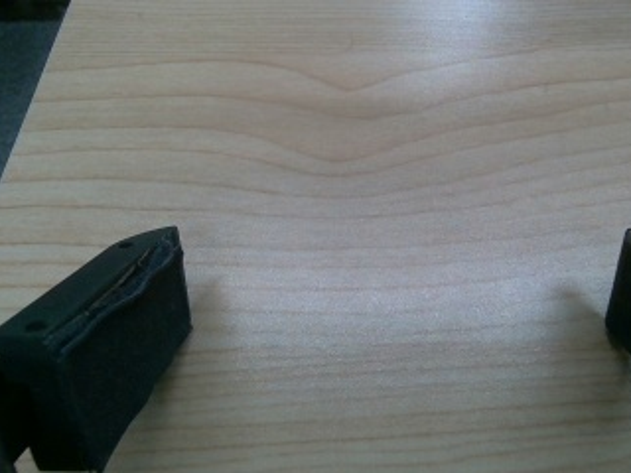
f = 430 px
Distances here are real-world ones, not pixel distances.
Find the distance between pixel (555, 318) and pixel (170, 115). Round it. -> approximately 13 cm
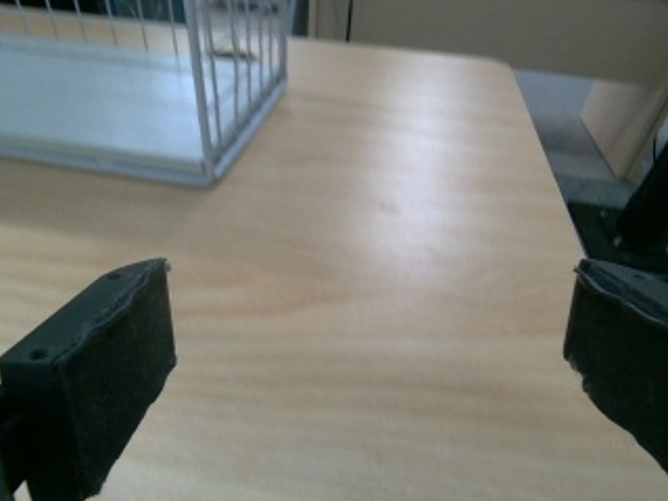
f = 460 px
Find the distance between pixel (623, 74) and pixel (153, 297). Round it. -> approximately 170 cm
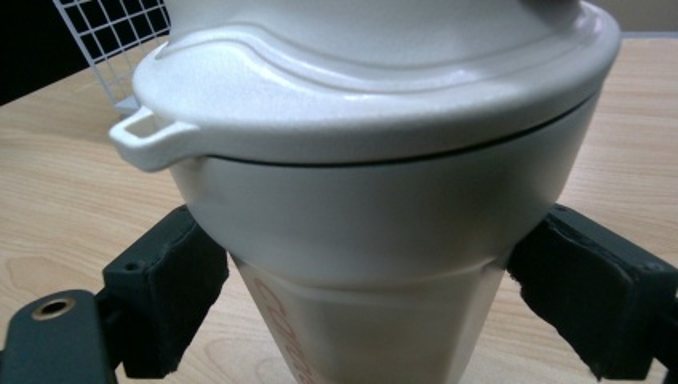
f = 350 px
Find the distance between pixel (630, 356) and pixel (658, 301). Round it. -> approximately 1 cm
